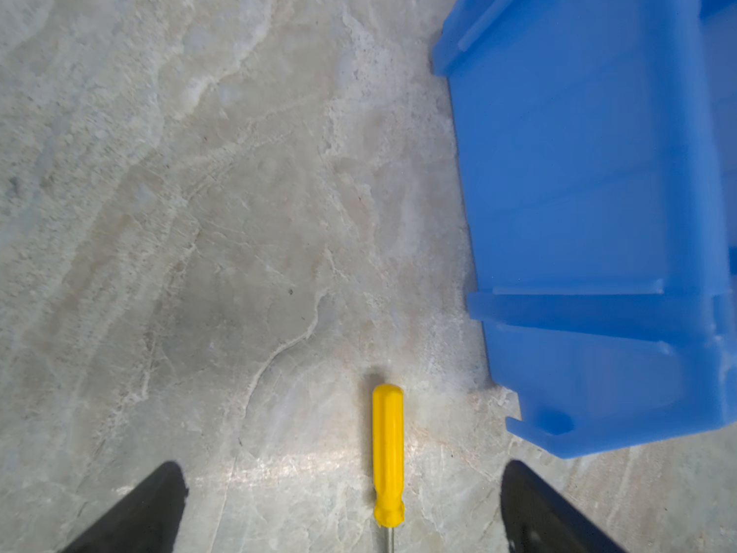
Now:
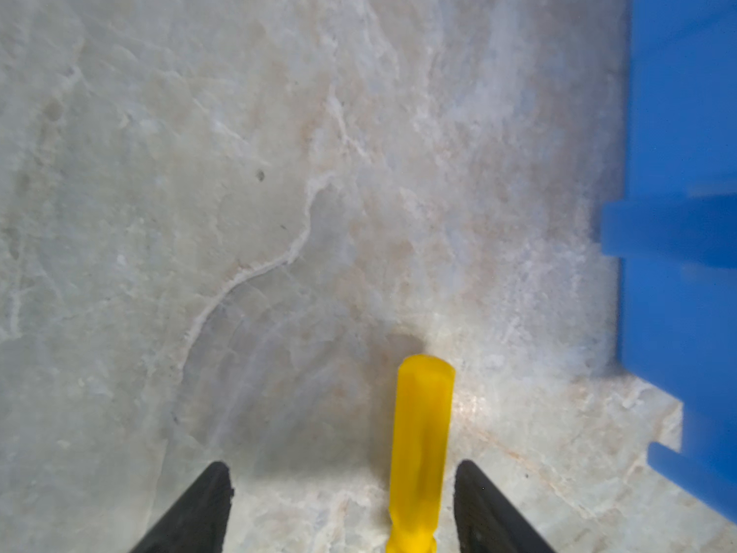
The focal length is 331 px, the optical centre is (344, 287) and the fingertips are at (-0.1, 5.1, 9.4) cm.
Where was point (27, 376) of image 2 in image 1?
[149, 424]
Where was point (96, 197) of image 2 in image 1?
[199, 311]
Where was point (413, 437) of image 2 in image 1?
[385, 435]
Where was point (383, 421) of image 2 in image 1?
[365, 430]
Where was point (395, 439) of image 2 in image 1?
[374, 439]
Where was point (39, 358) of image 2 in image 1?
[157, 411]
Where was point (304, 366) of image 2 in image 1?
[317, 399]
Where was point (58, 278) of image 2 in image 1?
[174, 359]
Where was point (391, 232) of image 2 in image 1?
[361, 316]
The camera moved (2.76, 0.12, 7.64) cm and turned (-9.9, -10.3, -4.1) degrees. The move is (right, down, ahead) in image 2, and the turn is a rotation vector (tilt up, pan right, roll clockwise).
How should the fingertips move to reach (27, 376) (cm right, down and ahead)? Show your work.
Match in image 1: (149, 424)
Lens distortion: small
With the camera's turn undone = (149, 424) rotated by (9.9, 10.3, 4.1) degrees = (223, 342)
Disparity in x = 223 − 27 = 196 px
Pixels from centre = 223 − 344 = -121 px
Depth = (focal length × move right − pixels from centre × move ahead) / disparity = (331 × 2.76 − (-121) × 7.64) / 196 = (913.56 − (-924.44)) / 196 = 1838 / 196 = 9.4 cm
Right of the camera = (x − centre x) × depth / focal length = (27 − 344) × 9.4 / 331 = -9.0 cm
Down from the camera = (y − centre y) × depth / focal length = (376 − 287) × 9.4 / 331 = 2.5 cm
Offset = (right, down, depth) − fingertips = (-9.0, 2.5, 9.4) − (-0.1, 5.1, 9.4) = (-8.9, -2.6, 0.0) cm
Is that point where the fingertips would close? no
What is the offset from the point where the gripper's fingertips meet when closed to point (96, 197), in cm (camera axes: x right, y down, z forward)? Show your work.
Match in image 1: (199, 311)
Lens distortion: small
With the camera's turn undone = (199, 311) rotated by (9.9, 10.3, 4.1) degrees = (266, 246)
Disparity in x = 266 − 96 = 170 px
Pixels from centre = 266 − 344 = -78 px
Depth = (focal length × move right − pixels from centre × move ahead) / disparity = (331 × 2.76 − (-78) × 7.64) / 170 = (913.56 − (-595.92)) / 170 = 1509.48 / 170 = 8.9 cm
Right of the camera = (x − centre x) × depth / focal length = (96 − 344) × 8.9 / 331 = -6.7 cm
Down from the camera = (y − centre y) × depth / focal length = (197 − 287) × 8.9 / 331 = -2.4 cm
Offset = (right, down, depth) − fingertips = (-6.7, -2.4, 8.9) − (-0.1, 5.1, 9.4) = (-6.6, -7.5, -0.5) cm
Is that point where the fingertips would close? no
